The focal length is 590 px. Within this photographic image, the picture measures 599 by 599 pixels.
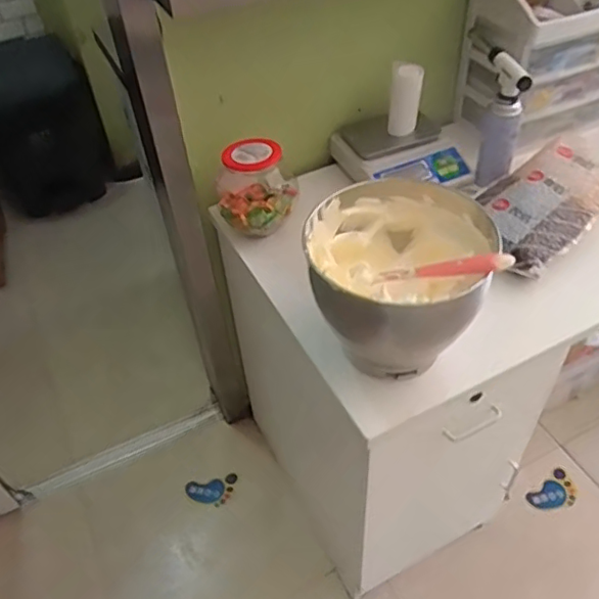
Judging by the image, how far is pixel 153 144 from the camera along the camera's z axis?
1.207m

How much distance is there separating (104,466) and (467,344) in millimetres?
1171

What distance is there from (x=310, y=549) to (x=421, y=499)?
0.476 meters

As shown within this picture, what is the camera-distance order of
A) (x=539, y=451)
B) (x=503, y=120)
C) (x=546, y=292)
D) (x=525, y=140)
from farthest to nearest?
(x=539, y=451) > (x=525, y=140) > (x=503, y=120) > (x=546, y=292)

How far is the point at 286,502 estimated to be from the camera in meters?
1.586

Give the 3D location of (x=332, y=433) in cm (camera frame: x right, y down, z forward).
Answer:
(8.7, 35.2, 154.1)

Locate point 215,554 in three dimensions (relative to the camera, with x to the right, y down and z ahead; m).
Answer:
(-0.214, 0.648, 1.494)

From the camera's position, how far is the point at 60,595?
1376 mm

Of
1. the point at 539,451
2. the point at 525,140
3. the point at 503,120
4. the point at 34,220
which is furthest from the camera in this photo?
the point at 34,220

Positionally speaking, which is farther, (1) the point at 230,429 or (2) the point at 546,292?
(1) the point at 230,429

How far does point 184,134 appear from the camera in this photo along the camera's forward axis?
3.664 feet

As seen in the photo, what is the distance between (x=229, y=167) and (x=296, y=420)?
0.812 m

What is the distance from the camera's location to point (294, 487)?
1.613 metres

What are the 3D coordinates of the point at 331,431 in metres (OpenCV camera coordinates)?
(0.084, 0.347, 1.542)

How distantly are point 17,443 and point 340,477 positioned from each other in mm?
1014

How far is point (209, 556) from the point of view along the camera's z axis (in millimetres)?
1491

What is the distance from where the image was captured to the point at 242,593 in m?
1.424

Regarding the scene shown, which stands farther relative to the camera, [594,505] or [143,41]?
[594,505]

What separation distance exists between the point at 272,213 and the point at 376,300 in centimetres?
43.1

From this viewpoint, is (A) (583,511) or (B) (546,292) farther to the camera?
(A) (583,511)

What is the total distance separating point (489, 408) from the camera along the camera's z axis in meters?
0.943

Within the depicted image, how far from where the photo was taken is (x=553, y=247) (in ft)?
3.258

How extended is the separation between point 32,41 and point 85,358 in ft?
4.623
